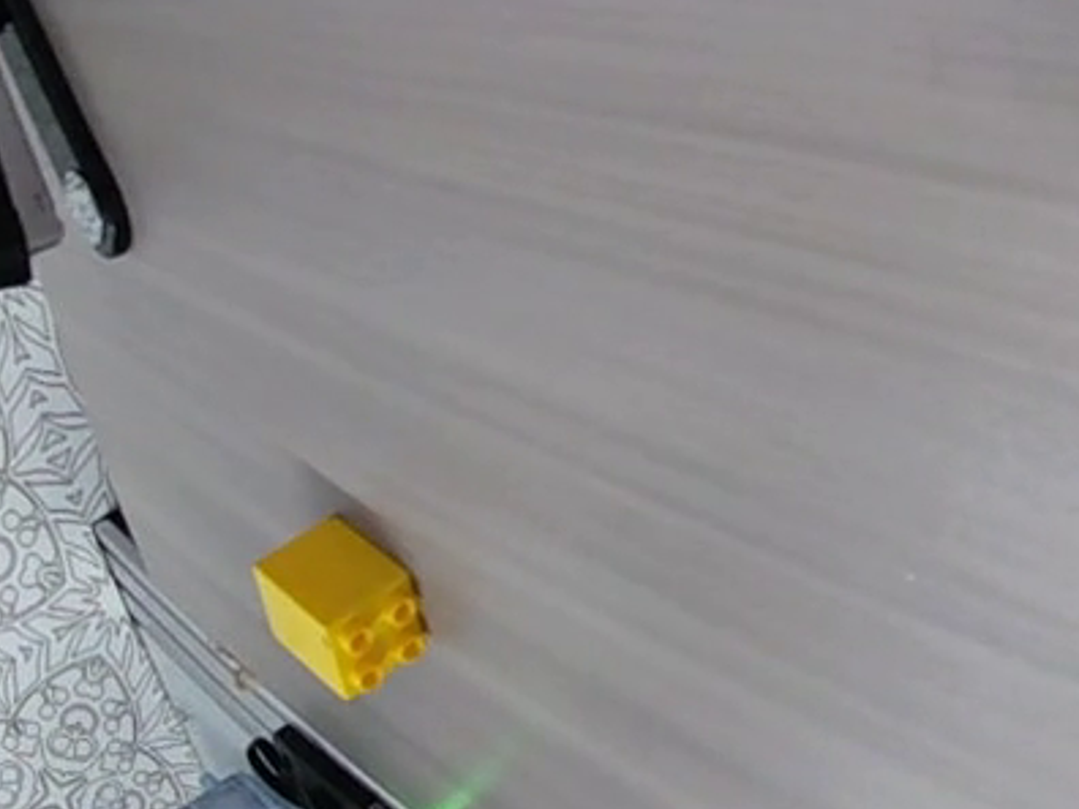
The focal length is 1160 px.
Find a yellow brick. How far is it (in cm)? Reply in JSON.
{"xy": [341, 603], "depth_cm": 31.4}
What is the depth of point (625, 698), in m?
0.269
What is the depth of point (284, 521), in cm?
38.2
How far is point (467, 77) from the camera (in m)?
0.209
